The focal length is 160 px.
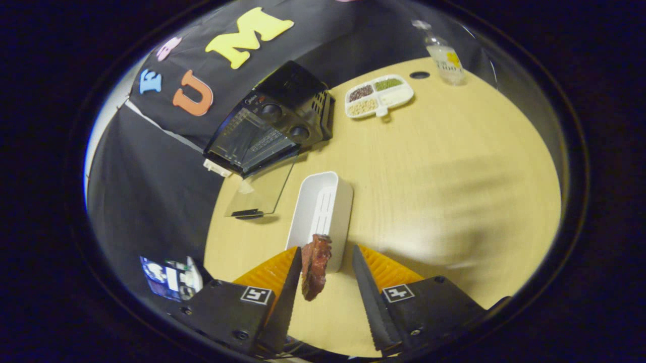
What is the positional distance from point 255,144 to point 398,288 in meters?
0.539

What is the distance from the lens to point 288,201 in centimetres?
32.3

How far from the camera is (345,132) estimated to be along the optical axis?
0.324 m

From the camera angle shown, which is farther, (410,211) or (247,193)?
(247,193)

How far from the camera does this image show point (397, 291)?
6.0 cm

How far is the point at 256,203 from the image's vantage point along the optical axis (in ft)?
1.289

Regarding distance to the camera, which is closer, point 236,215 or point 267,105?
point 267,105

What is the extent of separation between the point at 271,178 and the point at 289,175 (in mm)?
70

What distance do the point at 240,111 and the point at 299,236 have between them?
10.99 inches

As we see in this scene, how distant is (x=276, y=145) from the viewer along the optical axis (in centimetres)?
36.8

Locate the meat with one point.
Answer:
[315, 265]

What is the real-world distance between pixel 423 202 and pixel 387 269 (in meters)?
0.109

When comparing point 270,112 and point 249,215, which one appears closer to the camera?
point 270,112

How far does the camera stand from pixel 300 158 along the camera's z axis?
1.242ft

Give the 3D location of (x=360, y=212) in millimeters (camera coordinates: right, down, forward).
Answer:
(44, 44, 213)

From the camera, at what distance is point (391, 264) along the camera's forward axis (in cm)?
10.0

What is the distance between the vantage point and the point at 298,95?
27.6cm

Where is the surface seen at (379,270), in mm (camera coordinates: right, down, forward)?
(36, 70, 95)
